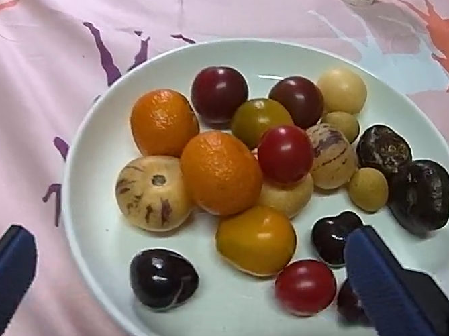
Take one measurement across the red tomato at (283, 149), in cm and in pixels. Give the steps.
Actual span ~ 3.2 cm
Endpoints: (279, 126), (291, 184)
Span in the image = sqrt((291 - 279)**2 + (184 - 126)**2) = 59 px
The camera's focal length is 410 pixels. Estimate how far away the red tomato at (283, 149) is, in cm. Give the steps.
Depth = focal length * actual span / span in the image = 410 * 3.2 / 59 = 22.2 cm
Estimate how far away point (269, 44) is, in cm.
32.5
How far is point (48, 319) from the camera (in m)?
0.195
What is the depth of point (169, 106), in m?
0.248
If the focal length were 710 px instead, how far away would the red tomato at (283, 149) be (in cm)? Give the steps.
Depth = focal length * actual span / span in the image = 710 * 3.2 / 59 = 38.5 cm
